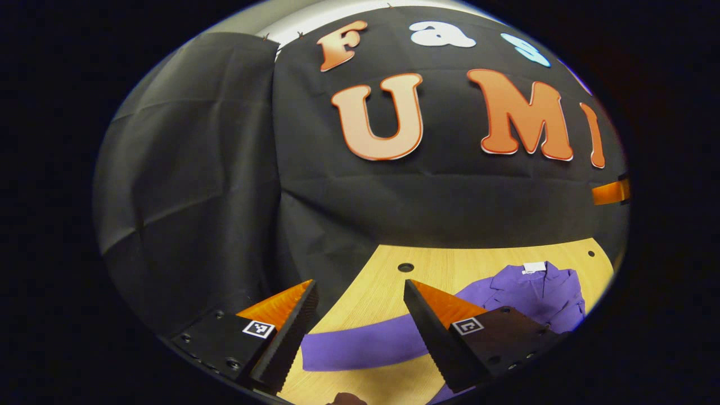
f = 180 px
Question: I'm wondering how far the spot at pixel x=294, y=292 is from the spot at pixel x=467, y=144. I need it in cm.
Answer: Roughly 61.7 centimeters.

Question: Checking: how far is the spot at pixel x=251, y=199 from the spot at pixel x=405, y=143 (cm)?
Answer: Roughly 69.5 centimeters.

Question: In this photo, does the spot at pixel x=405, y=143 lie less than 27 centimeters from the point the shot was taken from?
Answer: Nope.

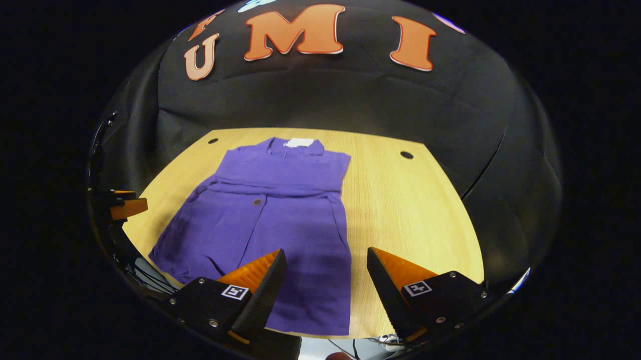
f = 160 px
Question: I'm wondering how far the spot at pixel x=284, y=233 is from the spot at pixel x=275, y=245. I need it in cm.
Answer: Roughly 3.1 centimeters.

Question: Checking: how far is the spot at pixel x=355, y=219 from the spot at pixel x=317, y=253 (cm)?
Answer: Roughly 11.2 centimeters.

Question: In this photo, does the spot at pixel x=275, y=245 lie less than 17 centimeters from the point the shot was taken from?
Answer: Nope.

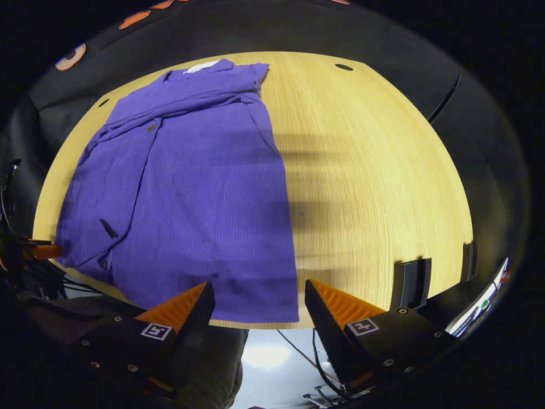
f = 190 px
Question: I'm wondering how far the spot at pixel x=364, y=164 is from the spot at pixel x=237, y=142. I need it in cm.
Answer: Roughly 16.0 centimeters.

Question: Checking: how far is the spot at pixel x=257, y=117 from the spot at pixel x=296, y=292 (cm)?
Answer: Roughly 24.0 centimeters.

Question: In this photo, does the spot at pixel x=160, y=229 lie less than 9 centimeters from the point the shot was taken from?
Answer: Nope.

